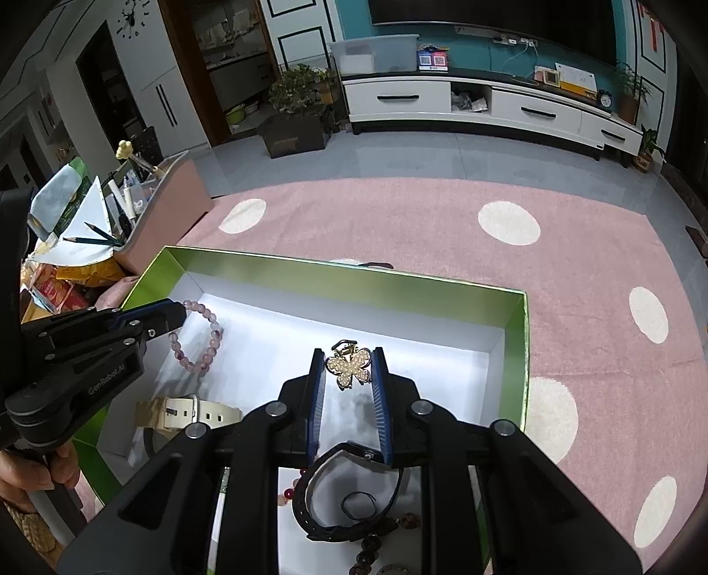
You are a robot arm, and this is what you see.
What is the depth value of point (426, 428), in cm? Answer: 7.0 centimeters
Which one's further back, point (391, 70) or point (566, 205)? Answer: point (391, 70)
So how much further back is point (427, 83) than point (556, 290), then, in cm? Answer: 93.2 centimeters
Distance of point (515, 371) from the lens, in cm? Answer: 10.6 centimeters
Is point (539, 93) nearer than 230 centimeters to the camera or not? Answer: yes
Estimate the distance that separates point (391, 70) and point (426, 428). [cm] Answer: 165.0 centimeters
